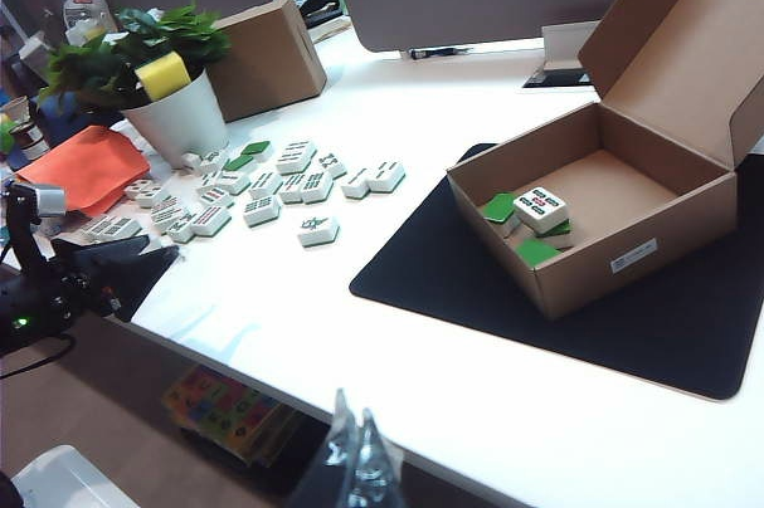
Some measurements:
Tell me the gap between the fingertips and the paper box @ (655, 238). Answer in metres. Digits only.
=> 0.422
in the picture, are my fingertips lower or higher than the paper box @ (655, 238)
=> lower
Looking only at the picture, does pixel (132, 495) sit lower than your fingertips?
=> yes
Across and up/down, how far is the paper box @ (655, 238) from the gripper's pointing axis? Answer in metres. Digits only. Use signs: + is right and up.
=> [0.200, -0.184]
